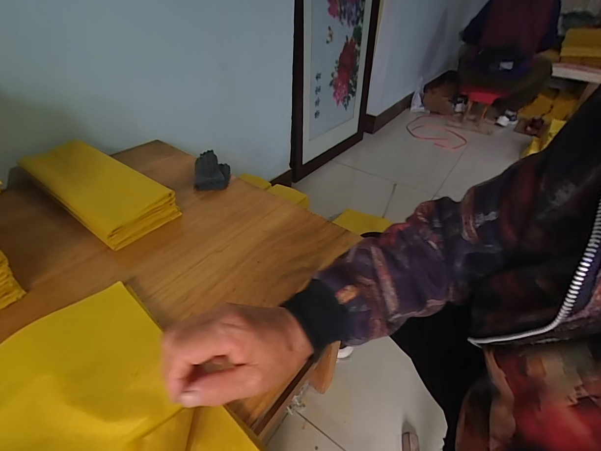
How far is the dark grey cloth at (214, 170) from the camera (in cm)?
64.9
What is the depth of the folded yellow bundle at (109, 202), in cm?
55.5
